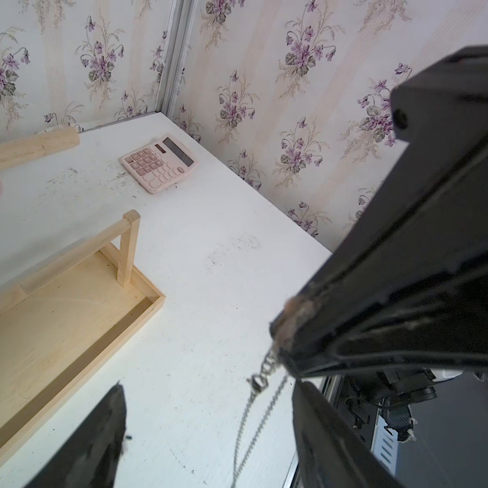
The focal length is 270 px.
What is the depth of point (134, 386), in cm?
37.4
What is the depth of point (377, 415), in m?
0.460
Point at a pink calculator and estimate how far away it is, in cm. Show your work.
Position in the image: (160, 163)
Opposite edges: (134, 176), (188, 149)
Size in the image = sqrt((188 - 134)^2 + (176 - 149)^2) = 60 px
Physical size: about 14.8 cm
Depth = focal length * physical size / size in the image = 270 * 14.8 / 60 = 66.6 cm
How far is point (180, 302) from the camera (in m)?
0.471
